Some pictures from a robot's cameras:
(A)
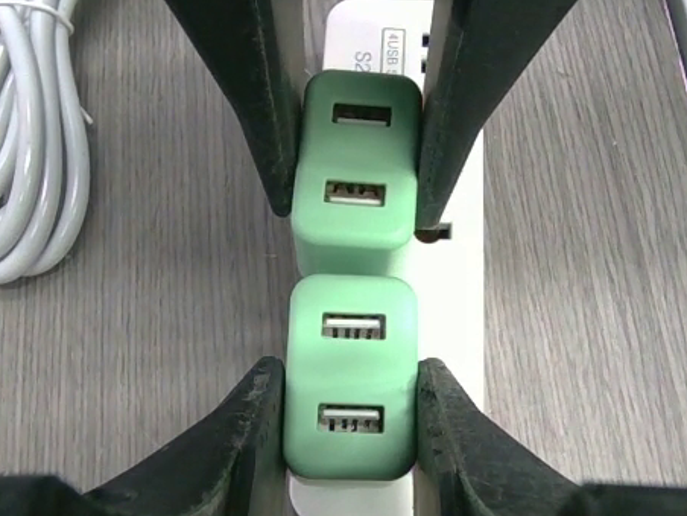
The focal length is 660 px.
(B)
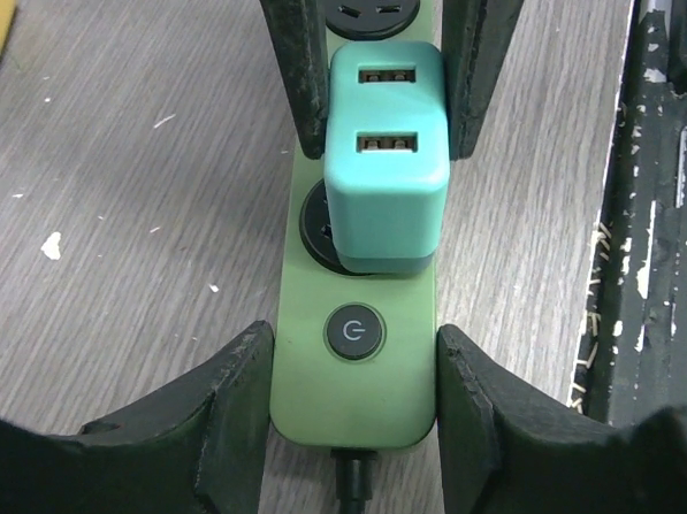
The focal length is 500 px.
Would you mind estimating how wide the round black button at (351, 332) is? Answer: 1.5 cm
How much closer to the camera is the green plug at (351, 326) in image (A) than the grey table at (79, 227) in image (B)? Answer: 5.4 cm
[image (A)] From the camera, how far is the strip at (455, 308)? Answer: 17.6 cm
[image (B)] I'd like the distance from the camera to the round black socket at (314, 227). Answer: 14.3 cm
